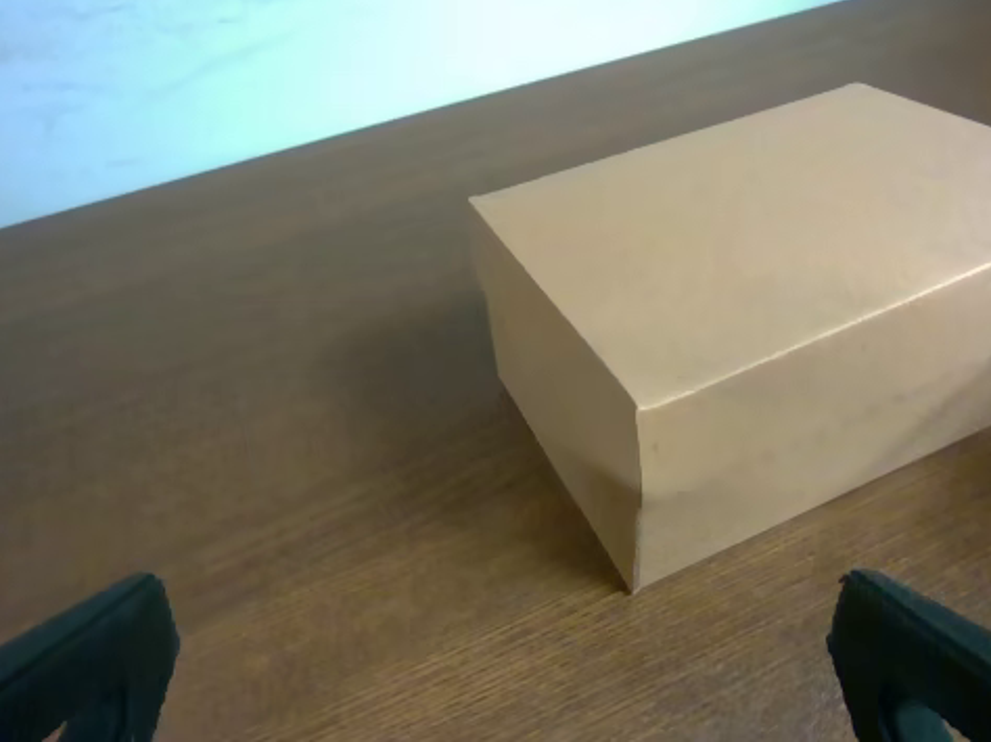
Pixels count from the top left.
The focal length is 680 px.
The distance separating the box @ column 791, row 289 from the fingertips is 155 mm.
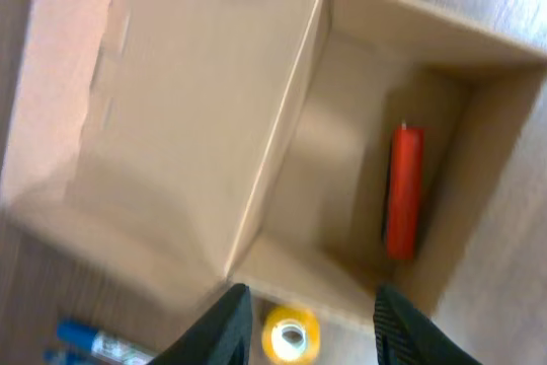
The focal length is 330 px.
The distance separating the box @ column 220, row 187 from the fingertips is 123 mm.
